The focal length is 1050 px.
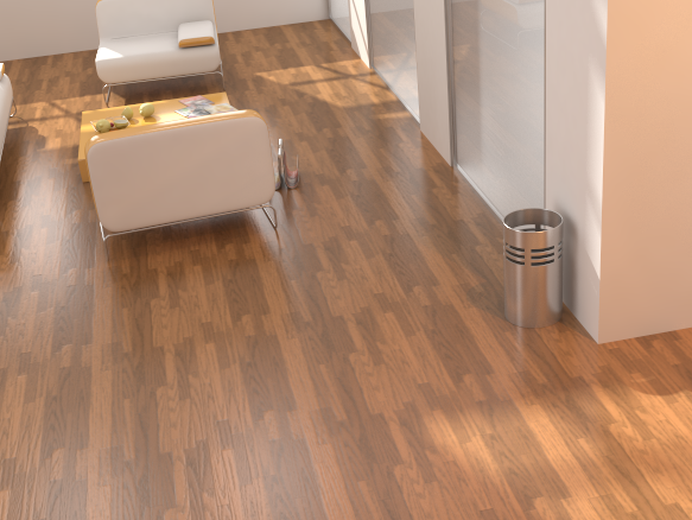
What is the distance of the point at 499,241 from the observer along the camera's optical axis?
5.25m

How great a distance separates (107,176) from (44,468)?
178cm

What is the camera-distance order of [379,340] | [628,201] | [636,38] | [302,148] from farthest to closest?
[302,148]
[379,340]
[628,201]
[636,38]

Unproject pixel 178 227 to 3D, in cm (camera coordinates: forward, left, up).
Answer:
(575, 91, 18)

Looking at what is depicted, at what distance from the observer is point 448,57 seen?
5.92 metres

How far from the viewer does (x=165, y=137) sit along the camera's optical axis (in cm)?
520

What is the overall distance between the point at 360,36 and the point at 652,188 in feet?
15.4

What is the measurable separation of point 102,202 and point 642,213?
2631 millimetres

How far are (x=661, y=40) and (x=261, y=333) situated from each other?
2047mm

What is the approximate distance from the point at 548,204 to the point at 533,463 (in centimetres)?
139

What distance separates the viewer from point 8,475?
384cm

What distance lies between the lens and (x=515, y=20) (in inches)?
187

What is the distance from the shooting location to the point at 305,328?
182 inches

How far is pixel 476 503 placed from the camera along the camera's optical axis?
3477mm

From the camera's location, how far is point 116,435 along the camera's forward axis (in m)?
4.01

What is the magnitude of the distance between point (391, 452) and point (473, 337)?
0.85 m

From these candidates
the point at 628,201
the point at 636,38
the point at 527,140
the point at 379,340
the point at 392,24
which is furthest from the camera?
the point at 392,24

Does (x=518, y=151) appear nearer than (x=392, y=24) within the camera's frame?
Yes

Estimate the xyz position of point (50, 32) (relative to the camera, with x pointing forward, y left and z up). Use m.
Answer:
(9.39, 2.62, 2.02)

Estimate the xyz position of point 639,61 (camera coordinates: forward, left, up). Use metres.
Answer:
(3.81, -1.06, 0.72)

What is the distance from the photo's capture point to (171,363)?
14.6 feet

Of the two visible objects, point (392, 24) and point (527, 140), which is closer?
point (527, 140)

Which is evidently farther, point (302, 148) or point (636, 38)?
point (302, 148)
